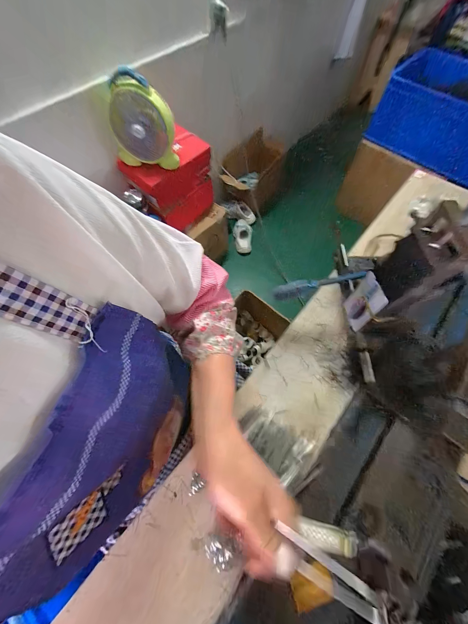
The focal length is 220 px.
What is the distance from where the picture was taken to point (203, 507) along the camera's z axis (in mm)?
333

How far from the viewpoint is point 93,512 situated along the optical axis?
210 millimetres

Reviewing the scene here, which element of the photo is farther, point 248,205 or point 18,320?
point 248,205

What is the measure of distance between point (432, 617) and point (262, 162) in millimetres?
1516

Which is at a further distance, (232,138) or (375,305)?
(232,138)

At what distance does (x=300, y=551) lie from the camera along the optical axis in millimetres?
178

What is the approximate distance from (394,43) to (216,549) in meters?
2.56

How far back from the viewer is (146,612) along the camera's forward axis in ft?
0.97

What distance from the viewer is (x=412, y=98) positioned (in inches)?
35.84

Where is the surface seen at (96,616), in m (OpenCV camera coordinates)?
(-0.183, 0.404, 0.295)

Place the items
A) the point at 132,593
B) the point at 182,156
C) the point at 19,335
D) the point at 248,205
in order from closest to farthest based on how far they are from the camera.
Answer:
the point at 19,335
the point at 132,593
the point at 182,156
the point at 248,205

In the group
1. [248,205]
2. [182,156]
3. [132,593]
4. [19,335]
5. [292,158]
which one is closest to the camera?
[19,335]

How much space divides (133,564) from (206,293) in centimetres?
39.7

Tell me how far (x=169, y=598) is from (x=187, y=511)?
96 millimetres

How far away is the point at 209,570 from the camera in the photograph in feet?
1.00

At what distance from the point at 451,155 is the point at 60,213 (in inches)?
67.30

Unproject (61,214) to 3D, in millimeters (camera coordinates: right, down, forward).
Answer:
(-111, -63, 142)

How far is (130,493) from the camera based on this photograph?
9.67 inches

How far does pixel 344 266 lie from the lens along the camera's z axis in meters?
0.42

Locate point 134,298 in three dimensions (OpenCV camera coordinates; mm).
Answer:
(-92, -13, 205)

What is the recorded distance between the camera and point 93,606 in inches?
11.75

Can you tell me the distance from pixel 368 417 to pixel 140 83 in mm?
1051

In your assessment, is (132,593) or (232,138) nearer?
(132,593)
